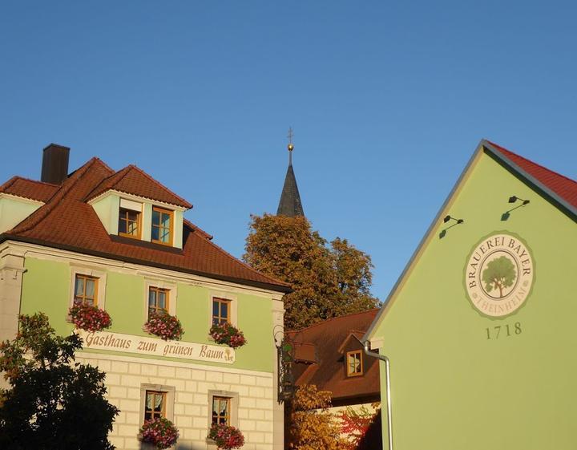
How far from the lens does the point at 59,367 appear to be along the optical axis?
18188 millimetres

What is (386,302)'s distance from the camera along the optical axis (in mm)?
25344

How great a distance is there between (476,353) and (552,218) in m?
4.07

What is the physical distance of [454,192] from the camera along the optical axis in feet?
78.6

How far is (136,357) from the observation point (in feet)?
86.8

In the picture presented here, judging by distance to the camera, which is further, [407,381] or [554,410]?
[407,381]

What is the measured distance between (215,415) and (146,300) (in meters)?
4.48

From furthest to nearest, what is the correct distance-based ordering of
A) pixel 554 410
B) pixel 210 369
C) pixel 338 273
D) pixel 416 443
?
pixel 338 273, pixel 210 369, pixel 416 443, pixel 554 410

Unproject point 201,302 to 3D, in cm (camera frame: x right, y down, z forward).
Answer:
(-294, 260, 2858)

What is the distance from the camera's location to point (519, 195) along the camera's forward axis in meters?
22.0

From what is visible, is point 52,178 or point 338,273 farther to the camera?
point 338,273

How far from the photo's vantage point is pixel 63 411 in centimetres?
1753

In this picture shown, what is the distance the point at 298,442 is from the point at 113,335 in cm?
985

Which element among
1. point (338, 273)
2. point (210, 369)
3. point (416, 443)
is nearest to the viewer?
point (416, 443)

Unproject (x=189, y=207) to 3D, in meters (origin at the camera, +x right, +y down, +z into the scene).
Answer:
(-3.48, -0.62, 29.72)

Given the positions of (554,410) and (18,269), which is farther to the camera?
(18,269)

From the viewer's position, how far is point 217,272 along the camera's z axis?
29328mm

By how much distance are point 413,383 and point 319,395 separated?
33.3ft

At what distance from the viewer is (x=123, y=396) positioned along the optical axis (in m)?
25.8

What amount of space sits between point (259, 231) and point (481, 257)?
32.5 m

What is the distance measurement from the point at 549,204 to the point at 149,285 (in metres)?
13.0

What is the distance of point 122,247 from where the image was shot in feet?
90.3

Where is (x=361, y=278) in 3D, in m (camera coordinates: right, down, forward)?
(4.78, 3.54, 55.75)
